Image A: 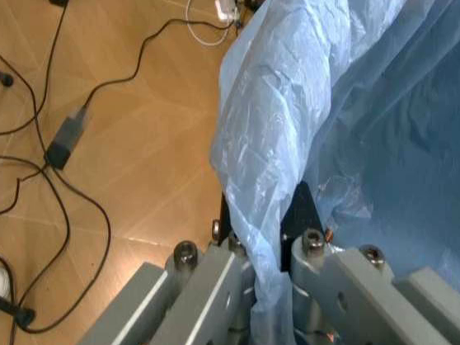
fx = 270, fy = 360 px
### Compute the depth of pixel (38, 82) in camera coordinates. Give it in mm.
939 mm.

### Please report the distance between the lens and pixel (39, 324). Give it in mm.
720 mm.

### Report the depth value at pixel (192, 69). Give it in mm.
1087 mm.

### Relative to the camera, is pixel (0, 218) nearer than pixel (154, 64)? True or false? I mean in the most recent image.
True.

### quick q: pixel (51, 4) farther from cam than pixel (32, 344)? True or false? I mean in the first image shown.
True.

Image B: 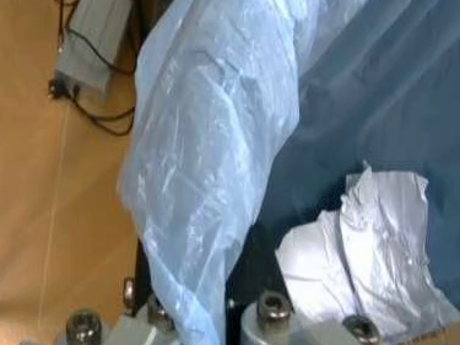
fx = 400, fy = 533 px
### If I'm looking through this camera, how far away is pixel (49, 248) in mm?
822 mm.

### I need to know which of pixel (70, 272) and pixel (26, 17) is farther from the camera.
Pixel (26, 17).

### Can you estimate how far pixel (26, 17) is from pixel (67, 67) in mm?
192 mm.

